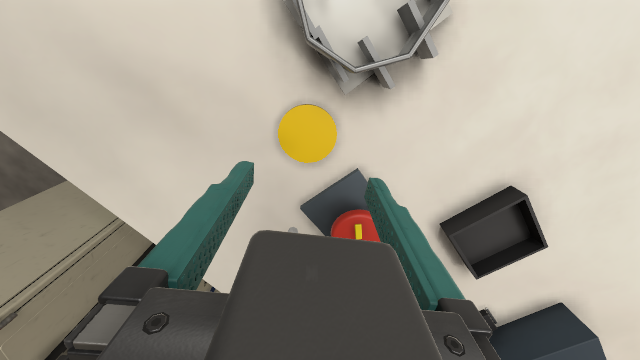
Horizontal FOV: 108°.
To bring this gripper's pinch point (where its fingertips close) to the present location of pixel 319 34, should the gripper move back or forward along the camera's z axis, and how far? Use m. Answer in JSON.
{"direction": "forward", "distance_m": 0.030}

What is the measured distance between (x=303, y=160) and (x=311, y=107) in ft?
0.201

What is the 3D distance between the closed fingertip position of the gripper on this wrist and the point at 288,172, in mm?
125

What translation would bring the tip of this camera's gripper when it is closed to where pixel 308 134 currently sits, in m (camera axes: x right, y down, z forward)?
(-0.007, -0.051, 0.094)

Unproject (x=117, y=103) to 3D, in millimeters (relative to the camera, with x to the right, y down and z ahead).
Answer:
(-217, -82, 251)

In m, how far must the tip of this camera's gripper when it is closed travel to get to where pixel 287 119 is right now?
0.113

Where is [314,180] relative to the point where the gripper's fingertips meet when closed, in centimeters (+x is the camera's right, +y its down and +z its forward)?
(-0.1, 0.0, 12.6)

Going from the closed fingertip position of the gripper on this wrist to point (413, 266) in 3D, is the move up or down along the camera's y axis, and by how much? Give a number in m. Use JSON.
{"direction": "down", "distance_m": 0.034}

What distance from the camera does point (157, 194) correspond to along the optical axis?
0.983 feet

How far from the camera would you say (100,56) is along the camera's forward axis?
0.232 metres

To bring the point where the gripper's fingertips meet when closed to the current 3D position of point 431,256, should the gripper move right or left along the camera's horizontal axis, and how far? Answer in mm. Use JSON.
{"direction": "right", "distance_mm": 53}

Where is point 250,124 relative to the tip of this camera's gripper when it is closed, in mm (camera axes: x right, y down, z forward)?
(-72, -63, 94)

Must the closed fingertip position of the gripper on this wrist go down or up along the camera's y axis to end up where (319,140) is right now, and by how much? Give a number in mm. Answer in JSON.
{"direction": "up", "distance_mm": 45}

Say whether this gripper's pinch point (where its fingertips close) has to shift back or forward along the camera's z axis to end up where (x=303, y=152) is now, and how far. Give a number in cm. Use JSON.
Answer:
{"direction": "forward", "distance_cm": 10.3}

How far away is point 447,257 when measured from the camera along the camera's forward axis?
0.354 metres

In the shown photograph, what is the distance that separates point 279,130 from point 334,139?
0.205 feet

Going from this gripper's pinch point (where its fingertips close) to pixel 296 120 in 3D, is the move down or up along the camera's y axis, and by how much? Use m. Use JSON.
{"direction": "up", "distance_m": 0.065}

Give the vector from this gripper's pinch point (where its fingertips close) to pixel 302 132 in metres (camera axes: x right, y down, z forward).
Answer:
(-0.013, -0.053, 0.093)

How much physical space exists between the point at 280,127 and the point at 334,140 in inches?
2.44

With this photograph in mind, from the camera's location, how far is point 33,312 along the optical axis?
380 mm
